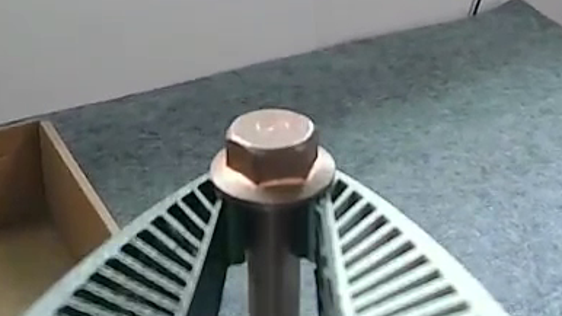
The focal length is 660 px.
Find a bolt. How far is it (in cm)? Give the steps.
Pixel: (272, 169)
Edge pixels: (226, 145), (319, 153)
Size in the image = √((319 − 226)² + (153 − 145)²) = 93 px
Physical size ≈ 1.6 cm
Depth = focal length × physical size / size in the image = 660 × 1.6 / 93 = 11.4 cm
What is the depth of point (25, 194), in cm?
37.3
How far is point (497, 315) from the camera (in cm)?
8.3
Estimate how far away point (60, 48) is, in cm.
47.2
